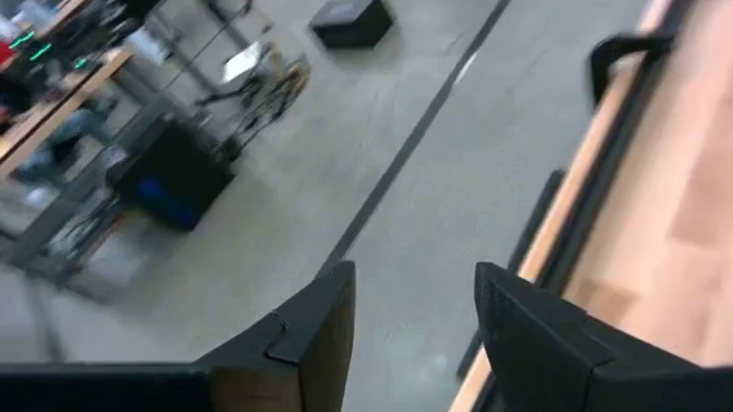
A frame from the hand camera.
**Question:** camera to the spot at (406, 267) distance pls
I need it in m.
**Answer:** Approx. 1.484 m.

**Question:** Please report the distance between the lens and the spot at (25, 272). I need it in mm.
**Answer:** Approx. 2123 mm.

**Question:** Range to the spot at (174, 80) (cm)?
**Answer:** Approx. 328.1 cm.

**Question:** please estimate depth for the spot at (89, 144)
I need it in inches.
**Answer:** Approx. 118.4 in.

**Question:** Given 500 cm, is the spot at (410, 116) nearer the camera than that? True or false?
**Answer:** True.

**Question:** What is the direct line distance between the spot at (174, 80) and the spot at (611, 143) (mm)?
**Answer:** Approx. 3497 mm.

